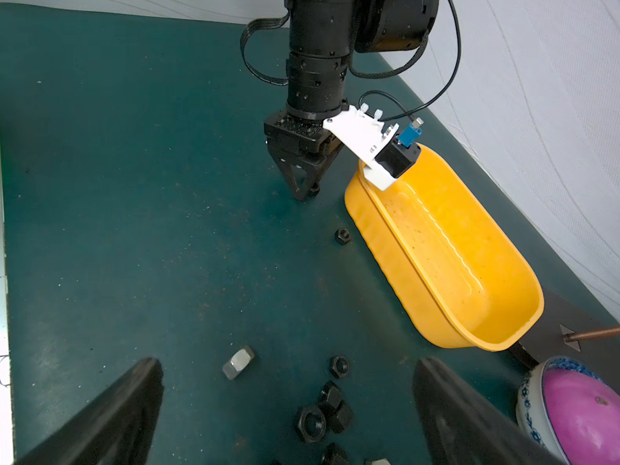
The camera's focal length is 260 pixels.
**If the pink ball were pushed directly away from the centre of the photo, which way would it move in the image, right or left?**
right

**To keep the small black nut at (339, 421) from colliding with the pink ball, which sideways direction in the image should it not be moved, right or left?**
right

